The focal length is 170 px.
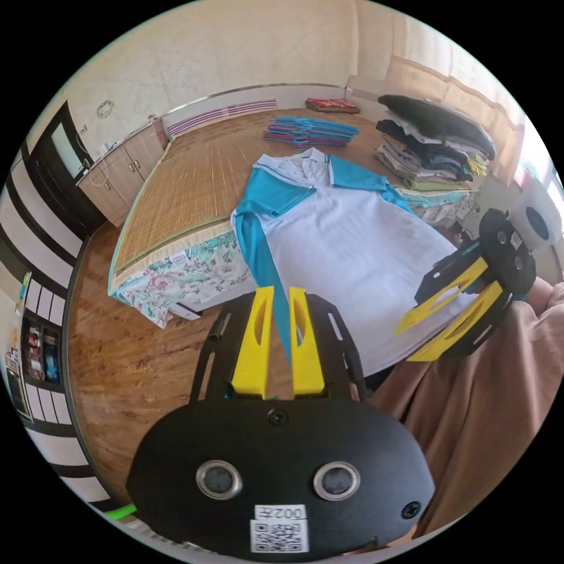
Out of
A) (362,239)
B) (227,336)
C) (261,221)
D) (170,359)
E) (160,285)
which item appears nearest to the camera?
(227,336)

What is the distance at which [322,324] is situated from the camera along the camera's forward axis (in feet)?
0.290

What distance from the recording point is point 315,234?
1.226ft

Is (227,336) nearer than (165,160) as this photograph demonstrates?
Yes

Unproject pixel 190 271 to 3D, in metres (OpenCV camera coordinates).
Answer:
(-0.310, -0.051, 0.487)

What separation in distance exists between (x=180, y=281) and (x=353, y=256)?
1.745 feet

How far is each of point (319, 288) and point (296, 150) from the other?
75.0 cm

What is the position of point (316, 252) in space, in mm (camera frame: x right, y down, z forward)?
(65, -70, 332)

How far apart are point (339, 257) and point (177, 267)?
46.2 centimetres

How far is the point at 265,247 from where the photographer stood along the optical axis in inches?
15.04

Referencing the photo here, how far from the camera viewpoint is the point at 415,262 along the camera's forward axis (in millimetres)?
282

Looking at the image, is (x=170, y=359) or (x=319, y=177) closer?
(x=319, y=177)

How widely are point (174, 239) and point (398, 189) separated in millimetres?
820

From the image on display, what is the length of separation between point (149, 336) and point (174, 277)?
0.786 m

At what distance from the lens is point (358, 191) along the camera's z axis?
0.455 m

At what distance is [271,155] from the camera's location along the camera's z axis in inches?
24.41

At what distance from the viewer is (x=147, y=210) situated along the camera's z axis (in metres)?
0.531

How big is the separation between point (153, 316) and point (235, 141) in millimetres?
1097

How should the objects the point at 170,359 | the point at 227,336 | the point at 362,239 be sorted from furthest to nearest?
1. the point at 170,359
2. the point at 362,239
3. the point at 227,336

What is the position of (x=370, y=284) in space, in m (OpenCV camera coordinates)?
(0.149, -0.004, 0.269)

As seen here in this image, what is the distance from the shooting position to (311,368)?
0.221 feet

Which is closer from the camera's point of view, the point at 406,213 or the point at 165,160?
the point at 406,213

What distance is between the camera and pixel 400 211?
0.375m
